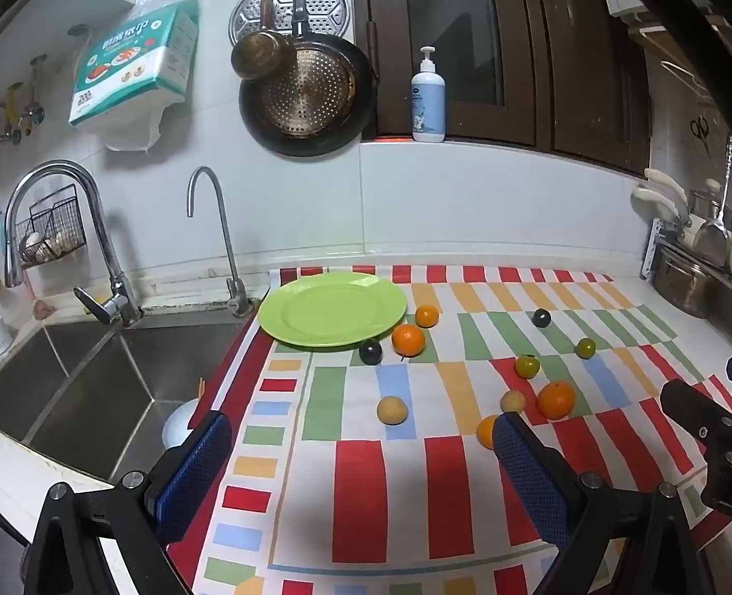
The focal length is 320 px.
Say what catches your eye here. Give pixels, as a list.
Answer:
- sink (84,386)
- white bowl (180,420)

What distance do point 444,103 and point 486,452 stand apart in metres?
0.54

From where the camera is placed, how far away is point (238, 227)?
1.797ft

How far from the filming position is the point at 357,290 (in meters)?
0.52

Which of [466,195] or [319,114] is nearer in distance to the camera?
[319,114]

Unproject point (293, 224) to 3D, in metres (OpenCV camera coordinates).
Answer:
(-0.130, -0.133, 0.551)

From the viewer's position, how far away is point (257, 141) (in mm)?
472

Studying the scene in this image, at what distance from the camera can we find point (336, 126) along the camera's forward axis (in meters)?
0.44

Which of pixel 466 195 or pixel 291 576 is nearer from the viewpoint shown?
pixel 291 576

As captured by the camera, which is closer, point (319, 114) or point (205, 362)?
point (319, 114)

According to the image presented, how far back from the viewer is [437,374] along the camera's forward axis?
339 millimetres

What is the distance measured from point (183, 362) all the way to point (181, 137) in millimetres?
431

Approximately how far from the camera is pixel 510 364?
1.128 feet

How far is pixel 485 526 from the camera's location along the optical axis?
0.18m

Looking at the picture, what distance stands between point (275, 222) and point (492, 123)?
46.7 cm

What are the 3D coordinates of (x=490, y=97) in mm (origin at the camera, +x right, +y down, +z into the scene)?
(249, -408, 507)

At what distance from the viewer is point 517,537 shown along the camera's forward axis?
0.16 metres

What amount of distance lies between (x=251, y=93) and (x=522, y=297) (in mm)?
561
